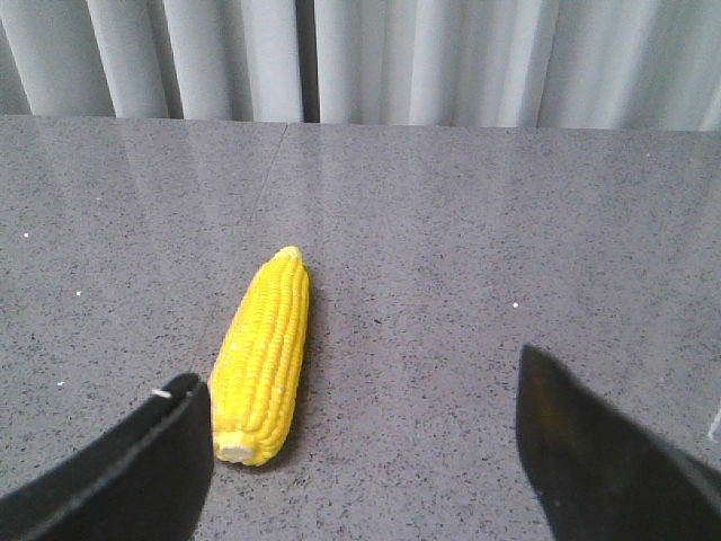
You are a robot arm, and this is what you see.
If the hand keeps moving straight where it points, how far until the fingertips are level with the corn? Roughly is fine. ~0.17 m
Check whether the corn lies right of the TCP. Answer yes or no. No
